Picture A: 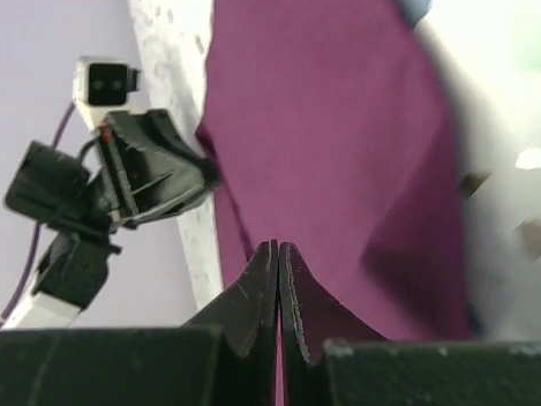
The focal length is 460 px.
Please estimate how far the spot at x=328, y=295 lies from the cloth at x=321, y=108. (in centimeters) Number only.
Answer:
9.7
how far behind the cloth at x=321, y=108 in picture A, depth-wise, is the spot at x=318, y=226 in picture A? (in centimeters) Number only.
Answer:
3.4
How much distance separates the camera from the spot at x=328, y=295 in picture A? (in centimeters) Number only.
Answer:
9.8
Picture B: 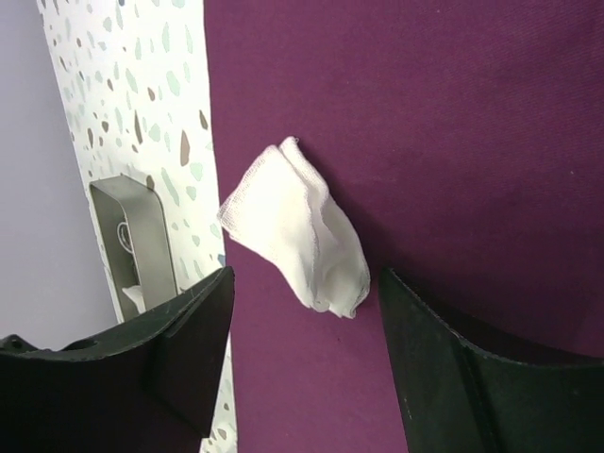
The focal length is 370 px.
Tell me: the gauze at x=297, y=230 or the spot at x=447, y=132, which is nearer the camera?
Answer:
spot at x=447, y=132
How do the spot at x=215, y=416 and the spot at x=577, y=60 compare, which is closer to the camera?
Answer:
spot at x=577, y=60
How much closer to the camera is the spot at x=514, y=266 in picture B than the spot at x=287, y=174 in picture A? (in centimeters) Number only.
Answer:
12.0
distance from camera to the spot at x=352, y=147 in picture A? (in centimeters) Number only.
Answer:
16.1
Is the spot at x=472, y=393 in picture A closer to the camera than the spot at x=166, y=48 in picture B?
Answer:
Yes.
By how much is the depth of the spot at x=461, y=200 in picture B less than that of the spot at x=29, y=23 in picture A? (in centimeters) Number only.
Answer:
52.7
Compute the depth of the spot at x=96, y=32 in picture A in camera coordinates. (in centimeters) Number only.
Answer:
67.7
